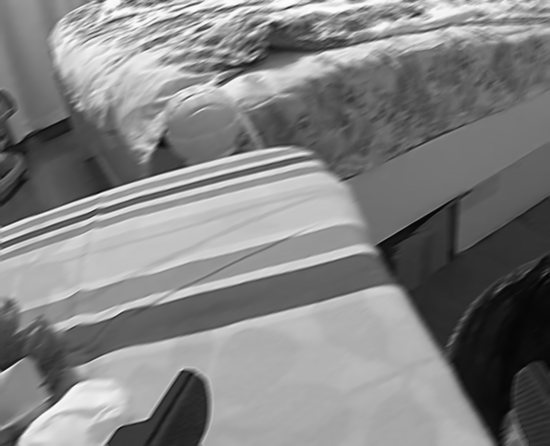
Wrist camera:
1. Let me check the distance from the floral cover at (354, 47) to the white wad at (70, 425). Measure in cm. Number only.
69.8
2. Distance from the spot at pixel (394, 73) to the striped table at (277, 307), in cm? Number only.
58.8
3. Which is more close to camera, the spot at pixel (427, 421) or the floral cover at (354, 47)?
spot at pixel (427, 421)
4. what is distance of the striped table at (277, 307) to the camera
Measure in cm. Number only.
23.9
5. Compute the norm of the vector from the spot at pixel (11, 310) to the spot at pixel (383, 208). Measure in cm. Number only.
73.4
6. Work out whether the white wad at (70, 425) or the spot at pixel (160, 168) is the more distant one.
spot at pixel (160, 168)
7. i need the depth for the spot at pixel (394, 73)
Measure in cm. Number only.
71.8
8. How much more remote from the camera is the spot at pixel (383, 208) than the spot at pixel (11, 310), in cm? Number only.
65.1
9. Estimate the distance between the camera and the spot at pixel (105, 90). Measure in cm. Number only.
71.9
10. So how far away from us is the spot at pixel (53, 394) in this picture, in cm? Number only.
21.1
